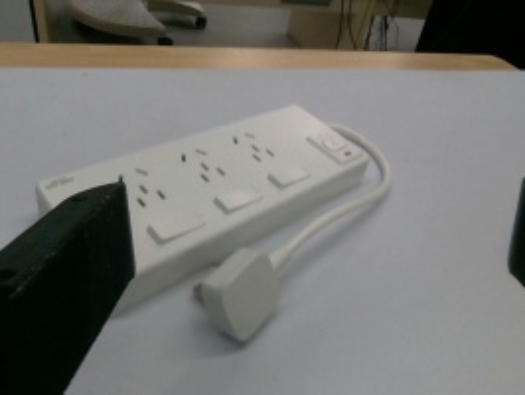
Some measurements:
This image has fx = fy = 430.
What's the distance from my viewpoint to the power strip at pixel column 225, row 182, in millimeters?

274 mm

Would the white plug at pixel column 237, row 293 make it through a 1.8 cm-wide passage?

no

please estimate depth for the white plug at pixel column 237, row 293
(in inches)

8.0 in

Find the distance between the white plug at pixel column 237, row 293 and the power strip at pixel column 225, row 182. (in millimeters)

88 mm

